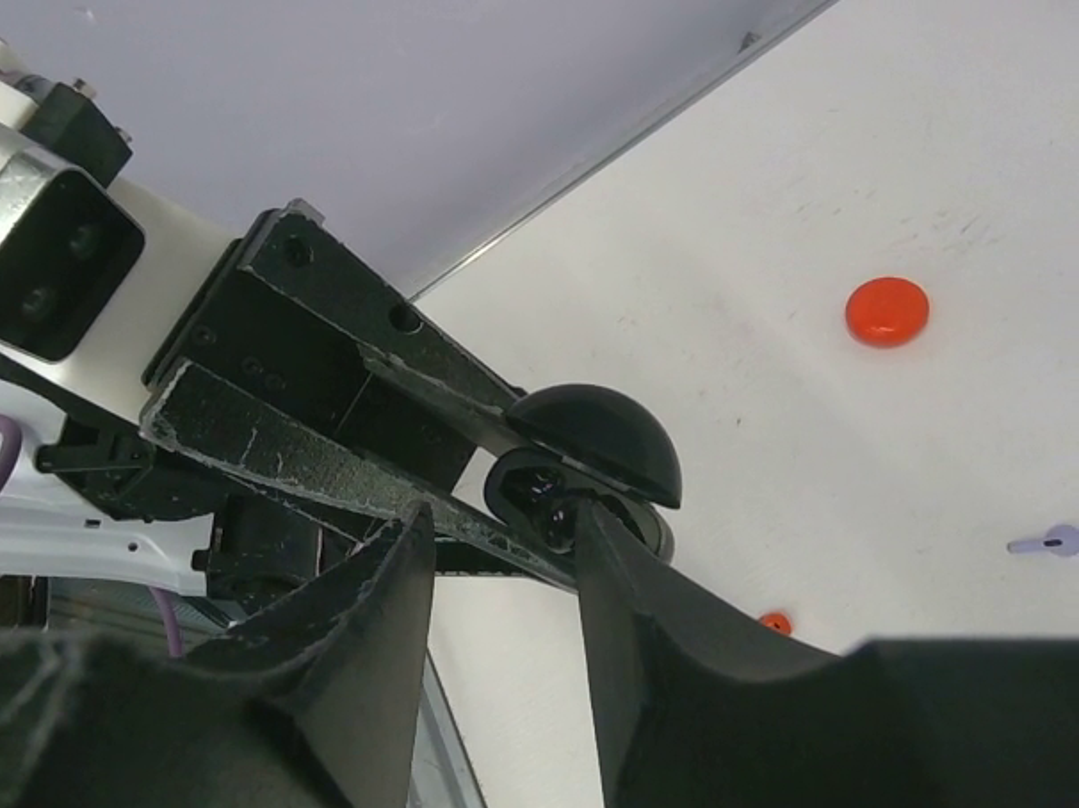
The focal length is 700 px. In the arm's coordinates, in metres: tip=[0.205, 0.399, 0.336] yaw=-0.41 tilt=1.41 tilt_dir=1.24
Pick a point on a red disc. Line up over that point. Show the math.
Red disc: pixel (887, 310)
Going straight down, the gripper lands at: (546, 548)
Offset right in the picture ≈ 0.136 m
Offset up in the picture ≈ 0.231 m
Picture right, in the arm's axes = (cos(yaw), sin(yaw)) = (cos(-0.41), sin(-0.41)) = (0.917, -0.399)
Picture up, in the arm's axes = (-sin(yaw), cos(yaw)) = (0.399, 0.917)
Move = offset right · picture right + offset up · picture up = 0.136 · (0.917, -0.399) + 0.231 · (0.399, 0.917) = (0.217, 0.158) m
Target = tip + move = (0.205, 0.399) + (0.217, 0.158) = (0.422, 0.557) m
Length of the move = √(0.217² + 0.158²) = 0.268 m
Lined up to begin with (within 0.02 m)? 0.268 ≥ 0.02, so no
